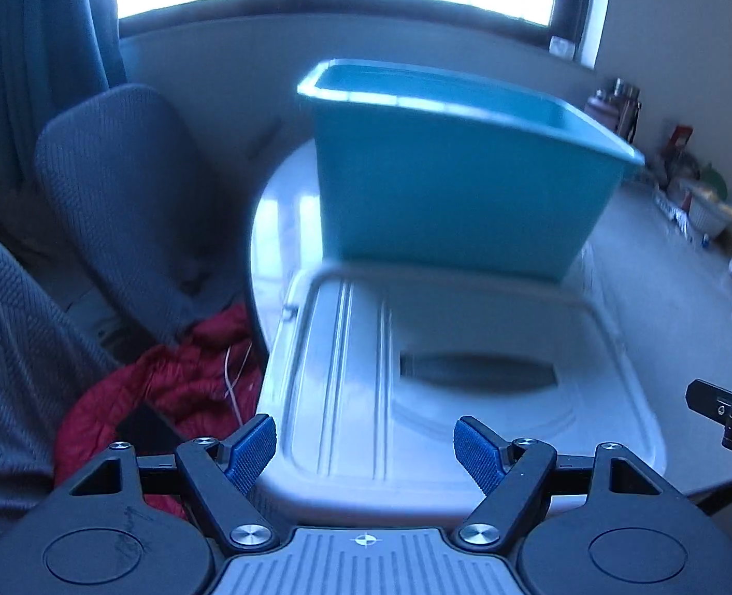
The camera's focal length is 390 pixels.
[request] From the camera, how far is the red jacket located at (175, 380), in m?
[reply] ~0.535 metres
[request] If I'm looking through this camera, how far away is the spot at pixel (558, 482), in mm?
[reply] ~82 millimetres
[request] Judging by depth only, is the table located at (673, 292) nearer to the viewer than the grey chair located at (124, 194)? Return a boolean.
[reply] true
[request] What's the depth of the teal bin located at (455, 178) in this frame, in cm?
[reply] ~29.9 centimetres
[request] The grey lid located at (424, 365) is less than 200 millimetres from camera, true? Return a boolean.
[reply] false
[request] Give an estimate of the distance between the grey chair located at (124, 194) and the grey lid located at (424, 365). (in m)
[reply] ~0.638 metres
